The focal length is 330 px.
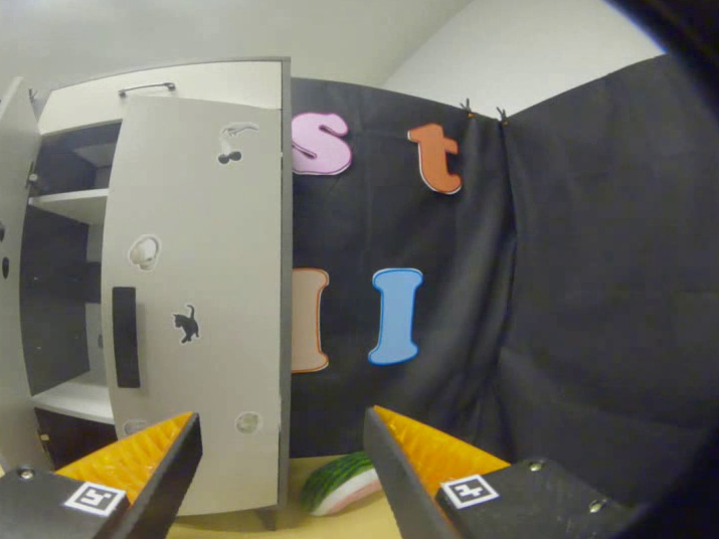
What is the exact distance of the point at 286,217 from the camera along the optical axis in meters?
0.464

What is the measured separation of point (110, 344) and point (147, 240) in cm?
17.5

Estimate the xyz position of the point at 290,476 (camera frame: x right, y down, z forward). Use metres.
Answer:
(-0.155, 0.671, 0.731)

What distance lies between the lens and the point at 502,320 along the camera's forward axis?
3.235 ft

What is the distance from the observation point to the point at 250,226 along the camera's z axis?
0.440 m

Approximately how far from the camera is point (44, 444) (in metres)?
0.301

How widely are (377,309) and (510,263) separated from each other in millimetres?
508

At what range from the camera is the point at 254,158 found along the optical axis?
0.448 meters

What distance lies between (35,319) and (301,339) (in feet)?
2.050

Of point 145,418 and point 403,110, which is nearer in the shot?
point 145,418

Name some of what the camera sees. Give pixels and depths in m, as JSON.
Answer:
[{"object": "white cabinet", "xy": [255, 214], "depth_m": 0.443}, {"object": "watermelon slice", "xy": [341, 486], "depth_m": 0.579}]

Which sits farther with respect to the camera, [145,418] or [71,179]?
[71,179]

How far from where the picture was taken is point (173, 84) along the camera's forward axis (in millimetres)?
434

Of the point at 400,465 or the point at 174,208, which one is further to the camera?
the point at 174,208

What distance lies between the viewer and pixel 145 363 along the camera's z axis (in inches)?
14.21

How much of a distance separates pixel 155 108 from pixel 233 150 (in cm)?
15.7

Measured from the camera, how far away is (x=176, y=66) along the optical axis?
44.4 centimetres

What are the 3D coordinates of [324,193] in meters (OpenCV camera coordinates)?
(-0.086, -0.228, 0.830)
